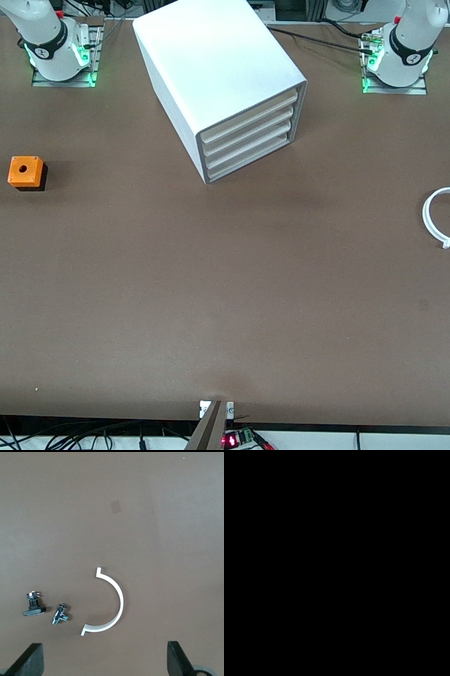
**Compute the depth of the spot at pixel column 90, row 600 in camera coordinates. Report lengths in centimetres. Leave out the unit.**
58.7

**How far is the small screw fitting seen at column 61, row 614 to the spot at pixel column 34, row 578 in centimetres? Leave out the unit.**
12.6

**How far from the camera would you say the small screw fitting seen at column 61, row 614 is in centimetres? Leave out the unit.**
58.1

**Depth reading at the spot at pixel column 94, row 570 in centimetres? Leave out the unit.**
57.9

